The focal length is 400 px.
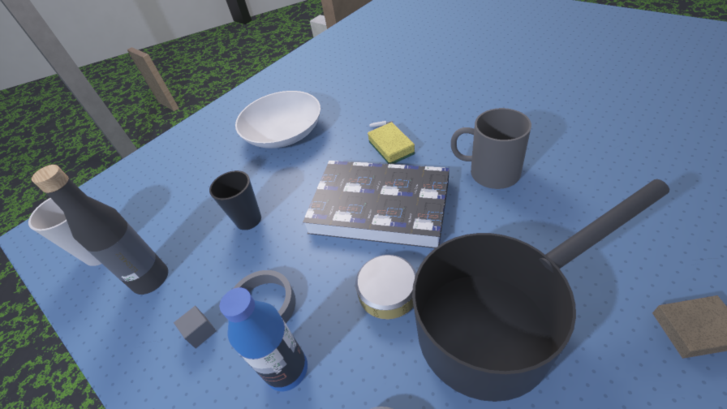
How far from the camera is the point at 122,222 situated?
0.547m

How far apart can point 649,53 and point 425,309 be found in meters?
0.781

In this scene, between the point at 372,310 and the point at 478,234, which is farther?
the point at 372,310

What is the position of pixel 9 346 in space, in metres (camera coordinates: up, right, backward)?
(-0.549, -1.372, -1.543)

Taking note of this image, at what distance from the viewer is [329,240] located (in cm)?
63.7

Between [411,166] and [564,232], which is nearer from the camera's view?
[564,232]

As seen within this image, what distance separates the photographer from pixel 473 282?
548mm

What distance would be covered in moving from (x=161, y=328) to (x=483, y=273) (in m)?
0.463

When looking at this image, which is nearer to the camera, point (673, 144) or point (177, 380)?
point (177, 380)

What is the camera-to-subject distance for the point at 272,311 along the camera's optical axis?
1.367 feet

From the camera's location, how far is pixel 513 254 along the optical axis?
1.629 ft

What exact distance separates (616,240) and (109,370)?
2.381ft

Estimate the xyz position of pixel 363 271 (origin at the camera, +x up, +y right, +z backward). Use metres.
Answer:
(-0.092, 0.001, -0.548)

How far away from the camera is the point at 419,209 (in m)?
0.615

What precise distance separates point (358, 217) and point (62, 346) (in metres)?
1.527

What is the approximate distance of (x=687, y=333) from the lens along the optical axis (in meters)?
0.450

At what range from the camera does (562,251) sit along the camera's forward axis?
1.494ft
